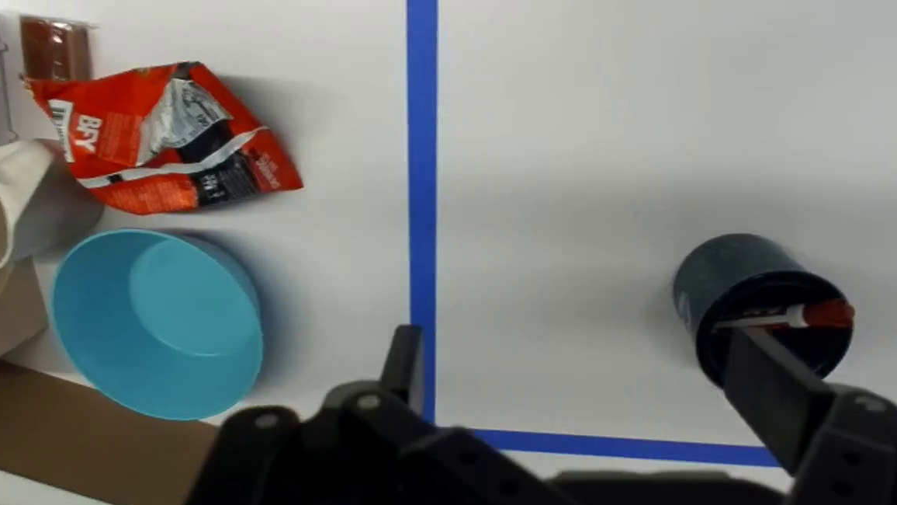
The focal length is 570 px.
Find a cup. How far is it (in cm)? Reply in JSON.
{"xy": [730, 267], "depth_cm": 41.4}
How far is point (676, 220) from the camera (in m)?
0.461
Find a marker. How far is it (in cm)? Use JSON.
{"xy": [823, 315], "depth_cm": 38.7}
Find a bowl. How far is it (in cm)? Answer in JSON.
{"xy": [161, 322], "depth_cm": 53.6}
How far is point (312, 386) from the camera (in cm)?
55.4
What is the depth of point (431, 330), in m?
0.520
